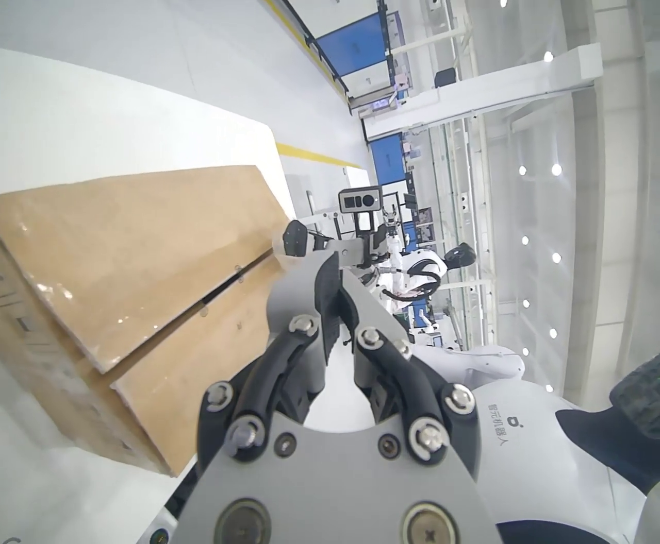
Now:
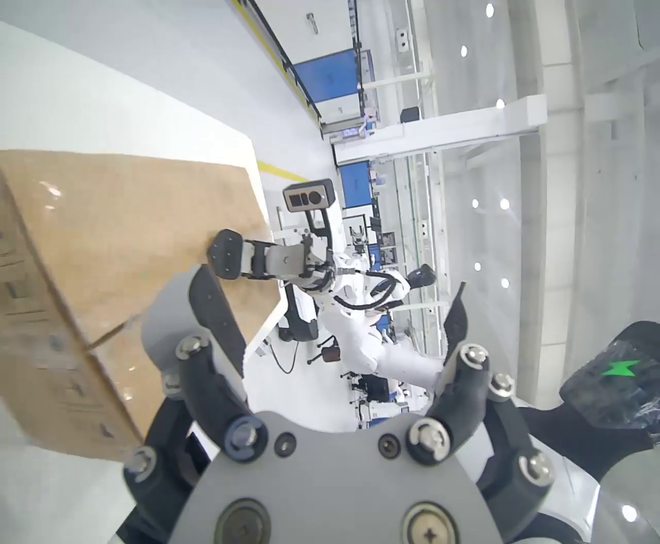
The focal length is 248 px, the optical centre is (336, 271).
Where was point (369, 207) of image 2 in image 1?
[403, 183]
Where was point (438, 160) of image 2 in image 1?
[478, 125]
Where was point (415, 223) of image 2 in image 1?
[454, 197]
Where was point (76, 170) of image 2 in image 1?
[68, 203]
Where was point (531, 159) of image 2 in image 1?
[585, 118]
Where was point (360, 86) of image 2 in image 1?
[388, 52]
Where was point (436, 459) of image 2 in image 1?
on the gripper
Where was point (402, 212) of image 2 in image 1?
[440, 185]
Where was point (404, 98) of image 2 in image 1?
[438, 60]
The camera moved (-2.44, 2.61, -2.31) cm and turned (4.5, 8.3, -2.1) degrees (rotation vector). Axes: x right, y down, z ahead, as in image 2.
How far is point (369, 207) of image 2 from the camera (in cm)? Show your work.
Match in image 1: (403, 183)
Lens distortion: small
Without the rotation = (403, 183) rotated by (-4.5, -8.3, 2.1) degrees = (367, 208)
Shift in x = 367 - 369 = -2 px, too small to triangulate
Estimated depth ≈ 655.5 cm
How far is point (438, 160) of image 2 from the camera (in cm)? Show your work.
Match in image 1: (478, 125)
Lens distortion: small
Without the rotation = (478, 125) rotated by (-4.5, -8.3, 2.1) degrees = (434, 163)
Shift in x = 434 - 438 = -4 px, too small to triangulate
Estimated depth ≈ 607.7 cm
